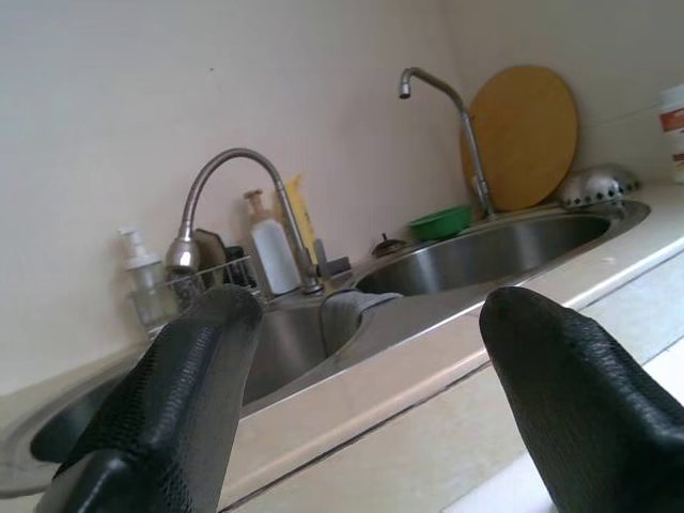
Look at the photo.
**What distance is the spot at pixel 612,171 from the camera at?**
699 millimeters.

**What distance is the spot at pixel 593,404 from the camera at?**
63 millimeters.

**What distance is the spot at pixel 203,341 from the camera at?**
71 millimeters.

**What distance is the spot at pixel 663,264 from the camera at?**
366 millimeters.

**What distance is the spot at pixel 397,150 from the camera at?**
920 millimeters.

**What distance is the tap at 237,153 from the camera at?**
654 millimeters.

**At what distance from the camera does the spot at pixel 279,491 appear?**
233 millimeters.

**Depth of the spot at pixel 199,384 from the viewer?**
65 millimeters.

